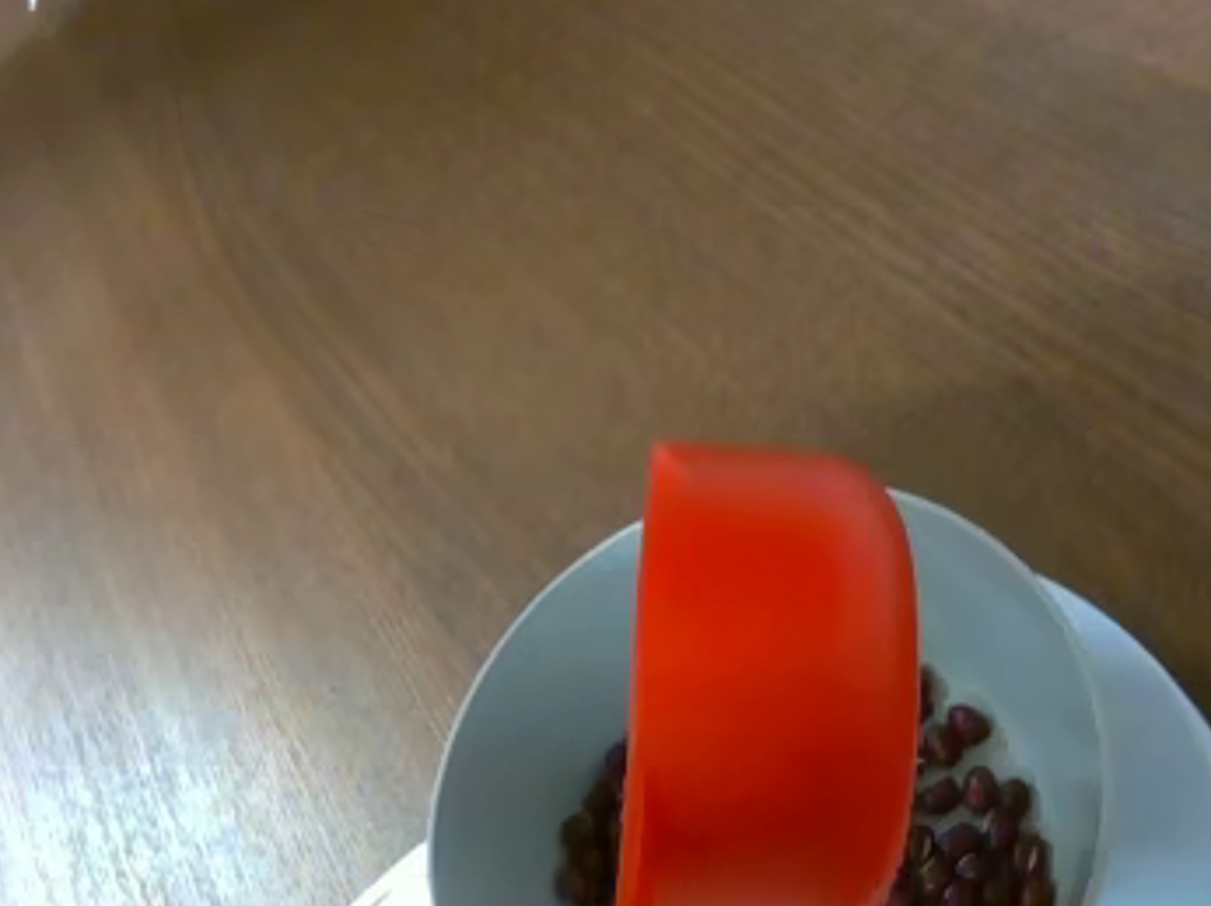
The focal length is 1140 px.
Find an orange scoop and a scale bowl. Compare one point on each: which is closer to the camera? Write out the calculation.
Orange scoop: pixel (771, 704), depth: about 9.8 cm
Scale bowl: pixel (540, 729), depth: about 23.1 cm
Compare the depths: 9.8 < 23.1
Closer: orange scoop
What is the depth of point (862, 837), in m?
0.101
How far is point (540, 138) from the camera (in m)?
0.462
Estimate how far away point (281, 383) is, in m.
0.453
